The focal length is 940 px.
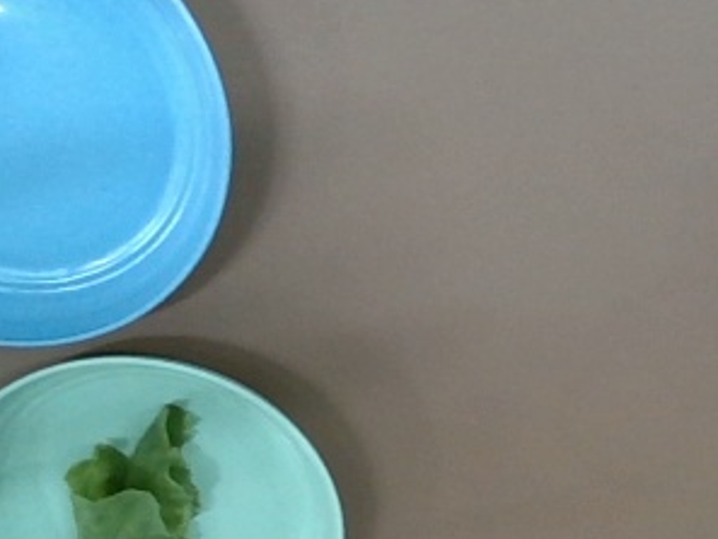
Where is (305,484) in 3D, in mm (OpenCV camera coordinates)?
(-26, 109, 478)

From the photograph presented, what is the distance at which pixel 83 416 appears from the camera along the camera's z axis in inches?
18.95

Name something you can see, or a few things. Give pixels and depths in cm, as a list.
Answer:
- lettuce (131, 518): 46.7 cm

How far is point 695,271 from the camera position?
0.439 meters

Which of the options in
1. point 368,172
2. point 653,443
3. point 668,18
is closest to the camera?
point 668,18

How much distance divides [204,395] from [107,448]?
0.056 meters

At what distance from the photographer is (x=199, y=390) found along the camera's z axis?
467mm

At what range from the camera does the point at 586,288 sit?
0.446 meters

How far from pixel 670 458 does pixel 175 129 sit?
0.296m

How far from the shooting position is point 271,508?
0.491 m

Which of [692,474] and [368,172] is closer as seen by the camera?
[368,172]

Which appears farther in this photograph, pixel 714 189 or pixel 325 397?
pixel 325 397

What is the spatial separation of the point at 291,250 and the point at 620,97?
16.7cm

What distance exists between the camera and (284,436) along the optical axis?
18.38 inches

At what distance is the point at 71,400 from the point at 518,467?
0.225m

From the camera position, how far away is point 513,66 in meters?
0.412

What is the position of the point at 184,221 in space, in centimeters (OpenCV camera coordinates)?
(-7.5, -2.1, 42.7)

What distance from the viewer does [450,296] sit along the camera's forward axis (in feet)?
1.482
